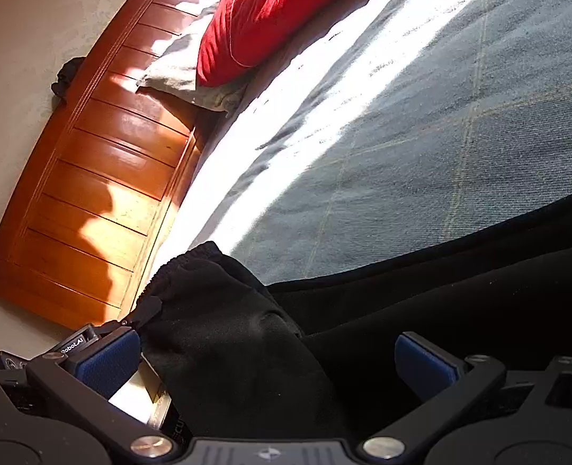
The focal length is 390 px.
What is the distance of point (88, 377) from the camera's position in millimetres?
92

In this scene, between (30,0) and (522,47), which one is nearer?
(522,47)

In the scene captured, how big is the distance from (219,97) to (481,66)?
1.04 metres

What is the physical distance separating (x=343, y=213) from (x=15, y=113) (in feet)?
4.42

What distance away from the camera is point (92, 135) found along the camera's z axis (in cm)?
121.2

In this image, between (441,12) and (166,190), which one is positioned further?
(166,190)

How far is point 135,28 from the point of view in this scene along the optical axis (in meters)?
1.32

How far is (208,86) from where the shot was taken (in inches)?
46.84

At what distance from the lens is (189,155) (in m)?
1.31

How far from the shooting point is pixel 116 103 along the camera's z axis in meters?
1.25

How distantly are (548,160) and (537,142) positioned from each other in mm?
16

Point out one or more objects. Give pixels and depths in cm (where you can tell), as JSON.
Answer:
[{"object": "black garment", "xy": [467, 301]}, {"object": "black cloth", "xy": [229, 332]}, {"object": "wooden headboard", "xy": [97, 195], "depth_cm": 119.0}, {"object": "pale pillow", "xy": [187, 74], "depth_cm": 121.8}]

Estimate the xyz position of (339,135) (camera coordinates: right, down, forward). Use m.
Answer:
(0.060, -0.108, 0.432)

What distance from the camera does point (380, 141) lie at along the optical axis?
34.7 cm

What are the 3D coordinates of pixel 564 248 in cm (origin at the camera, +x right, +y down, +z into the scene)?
(12.6, 0.6, 14.7)

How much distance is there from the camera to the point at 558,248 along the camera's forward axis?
150 millimetres

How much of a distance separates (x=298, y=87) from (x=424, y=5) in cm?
30.6
